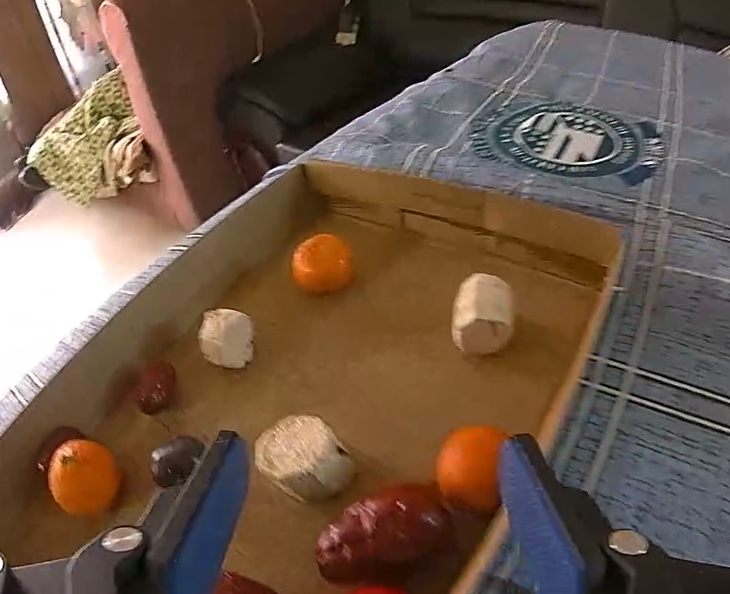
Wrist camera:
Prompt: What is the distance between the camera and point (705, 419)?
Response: 7.0 inches

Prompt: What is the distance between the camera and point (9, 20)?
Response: 80.6 inches

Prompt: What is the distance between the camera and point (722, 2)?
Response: 31.7 inches

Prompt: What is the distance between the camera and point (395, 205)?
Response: 11.5 inches

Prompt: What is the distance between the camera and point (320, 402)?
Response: 8.6 inches

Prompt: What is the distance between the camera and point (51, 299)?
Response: 66.4 inches

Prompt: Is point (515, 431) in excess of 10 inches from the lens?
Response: no

